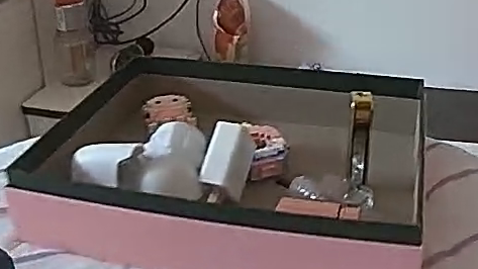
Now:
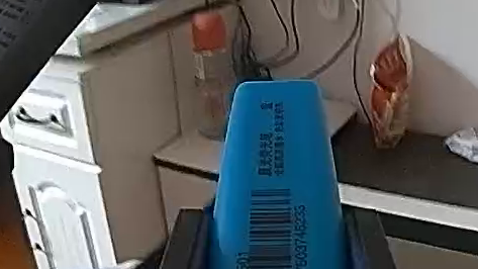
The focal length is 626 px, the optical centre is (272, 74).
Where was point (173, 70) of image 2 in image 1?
[36, 26]
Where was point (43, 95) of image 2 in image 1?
out of view
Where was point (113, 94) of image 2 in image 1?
out of view
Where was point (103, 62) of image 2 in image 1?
out of view
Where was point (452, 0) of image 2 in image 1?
out of view
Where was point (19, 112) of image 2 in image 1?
out of view
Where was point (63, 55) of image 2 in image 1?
out of view
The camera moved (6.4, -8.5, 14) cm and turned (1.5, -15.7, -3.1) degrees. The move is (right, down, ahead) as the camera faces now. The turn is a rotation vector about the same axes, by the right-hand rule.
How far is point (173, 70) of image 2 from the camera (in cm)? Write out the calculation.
In image 1: (36, 26)
Lens distortion: too large to triangulate
Depth: about 130.4 cm
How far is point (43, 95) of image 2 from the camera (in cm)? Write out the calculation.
In image 1: out of view, so can't triangulate
Depth: about 114.2 cm
